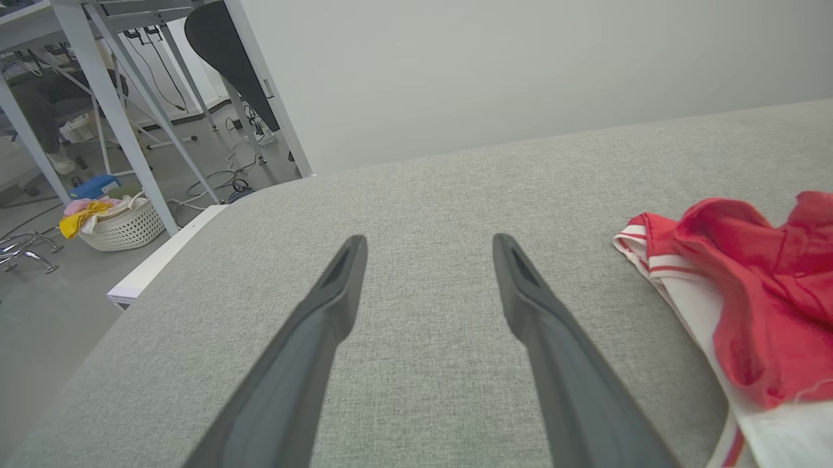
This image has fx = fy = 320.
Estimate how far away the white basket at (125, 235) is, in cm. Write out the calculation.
True span ≈ 13.4 cm
Opposite edges: (113, 216), (134, 248)
Span in the image = √((134 − 113)² + (248 − 216)²) = 38 px
Depth = focal length × true span / span in the image = 320 × 13.4 / 38 = 112.8 cm
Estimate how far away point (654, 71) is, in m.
0.56
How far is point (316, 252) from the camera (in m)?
0.30
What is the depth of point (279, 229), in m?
0.35
